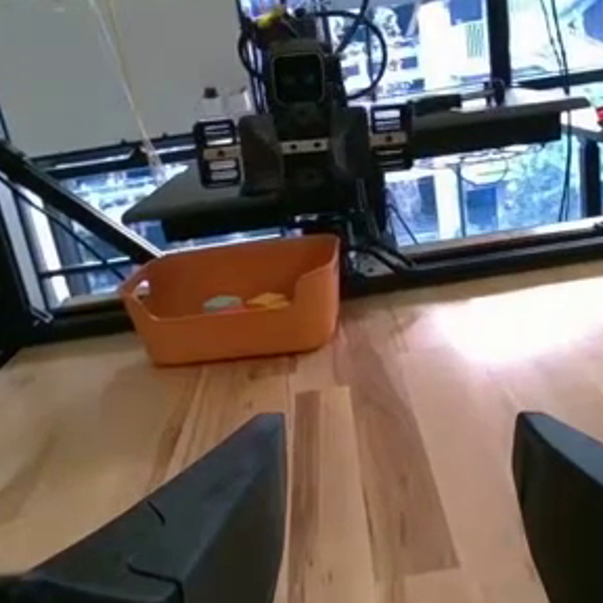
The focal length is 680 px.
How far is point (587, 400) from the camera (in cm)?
47.8
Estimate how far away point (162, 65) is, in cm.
301.4
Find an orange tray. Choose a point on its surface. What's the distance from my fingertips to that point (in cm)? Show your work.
Where the fingertips would meet: at (411, 440), depth ≈ 10.9 cm
Orange tray: at (279, 266), depth ≈ 72.0 cm
Forward = object depth − fingertip depth = 72.0 − 10.9 = 61.1 cm
Right of the fingertips ≈ -8.0 cm
Down from the fingertips ≈ -7.9 cm
Distance = √(forward² + right² + down²) = √(61.1² + (-8.0)² + (-7.9)²) = 62.1 cm
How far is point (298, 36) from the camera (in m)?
0.60
